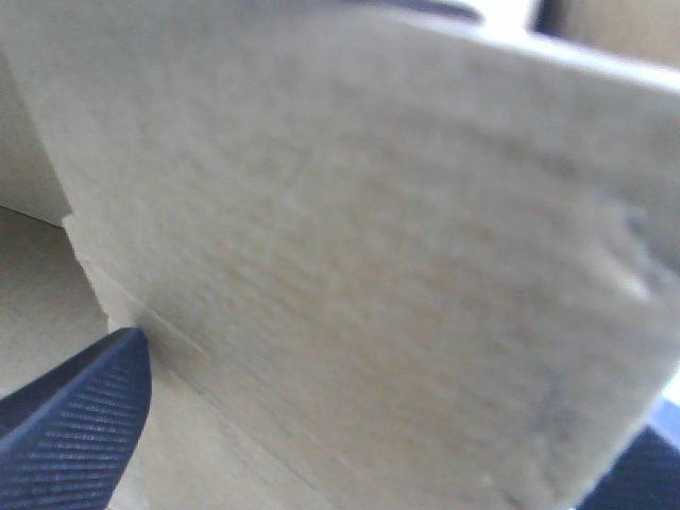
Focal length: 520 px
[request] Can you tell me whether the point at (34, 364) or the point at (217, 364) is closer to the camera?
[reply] The point at (217, 364).
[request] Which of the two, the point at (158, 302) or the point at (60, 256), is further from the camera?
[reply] The point at (60, 256).
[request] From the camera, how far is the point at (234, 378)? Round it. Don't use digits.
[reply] Eleven centimetres.
